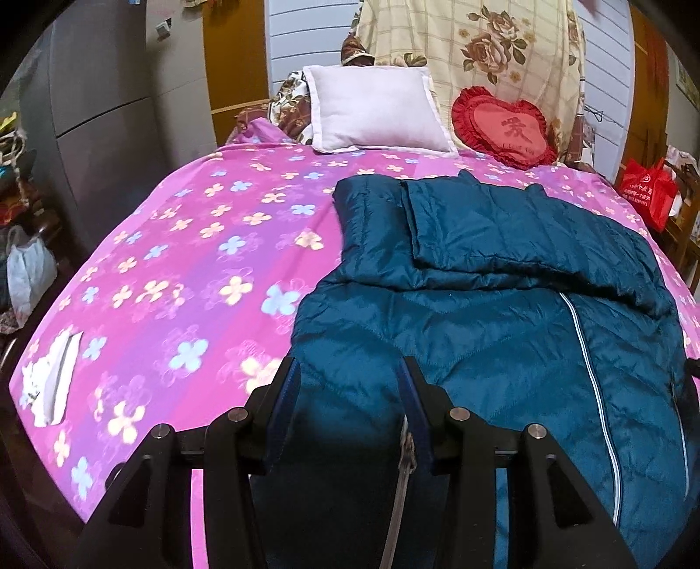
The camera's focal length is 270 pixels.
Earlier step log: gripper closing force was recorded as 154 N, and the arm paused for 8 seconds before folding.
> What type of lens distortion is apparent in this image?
Wide-angle, fisheye-like distortion
> From the camera, how far is the spot at (x=184, y=188)?
approx. 47.5 centimeters
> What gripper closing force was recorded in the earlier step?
The recorded gripper closing force was 154 N.
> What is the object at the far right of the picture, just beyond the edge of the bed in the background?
A red bag
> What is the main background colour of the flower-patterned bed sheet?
The bed sheet is mainly pink and purple.
